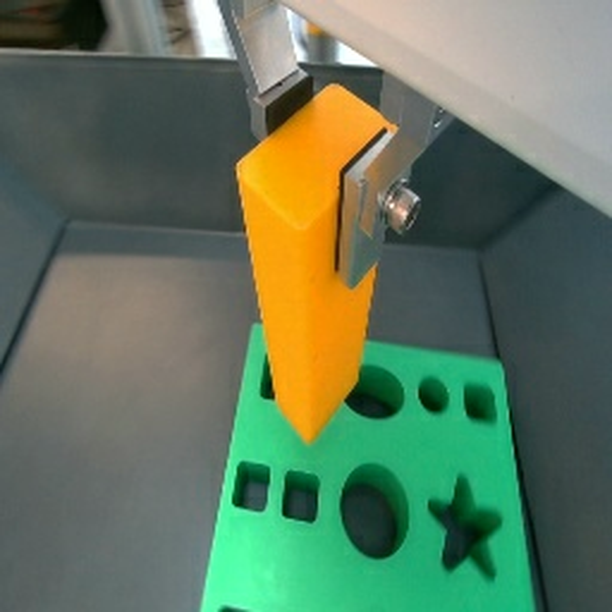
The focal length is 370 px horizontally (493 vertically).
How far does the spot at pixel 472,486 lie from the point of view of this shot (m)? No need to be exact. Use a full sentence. The distance from the camera to the spot at pixel 472,486 comes out to 0.29 metres.
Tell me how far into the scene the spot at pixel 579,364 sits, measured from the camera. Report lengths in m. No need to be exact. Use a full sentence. Judging by eye, the spot at pixel 579,364 is 0.32 metres from the camera.
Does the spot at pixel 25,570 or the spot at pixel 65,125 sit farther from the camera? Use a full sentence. As for the spot at pixel 25,570 and the spot at pixel 65,125, the farther away is the spot at pixel 65,125.
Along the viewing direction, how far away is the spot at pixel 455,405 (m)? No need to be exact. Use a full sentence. The z-distance from the camera to the spot at pixel 455,405 is 0.32 metres.
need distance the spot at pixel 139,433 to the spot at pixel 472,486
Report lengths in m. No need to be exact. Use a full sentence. The spot at pixel 139,433 and the spot at pixel 472,486 are 0.30 metres apart.
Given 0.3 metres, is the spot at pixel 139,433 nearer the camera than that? No.
